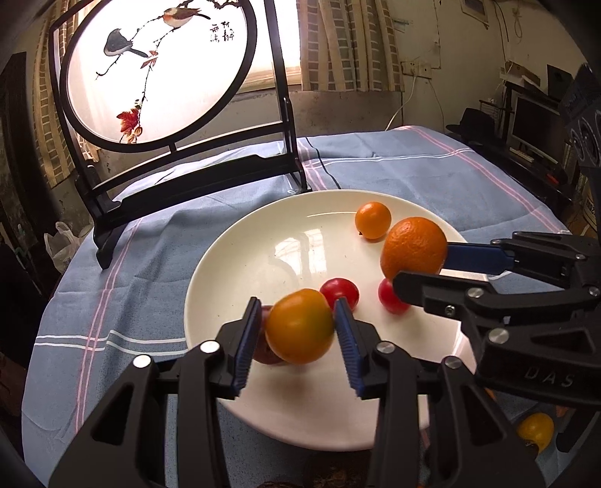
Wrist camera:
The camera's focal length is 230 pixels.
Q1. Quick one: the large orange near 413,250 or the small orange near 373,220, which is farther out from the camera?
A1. small orange

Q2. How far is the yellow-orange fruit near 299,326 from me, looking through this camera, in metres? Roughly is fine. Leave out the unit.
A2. 0.10

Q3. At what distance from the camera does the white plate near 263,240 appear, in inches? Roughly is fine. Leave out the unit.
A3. 10

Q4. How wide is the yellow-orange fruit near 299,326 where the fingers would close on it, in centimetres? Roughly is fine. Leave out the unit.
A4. 4

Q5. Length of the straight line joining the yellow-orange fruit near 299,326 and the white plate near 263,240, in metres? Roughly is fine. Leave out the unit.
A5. 0.15

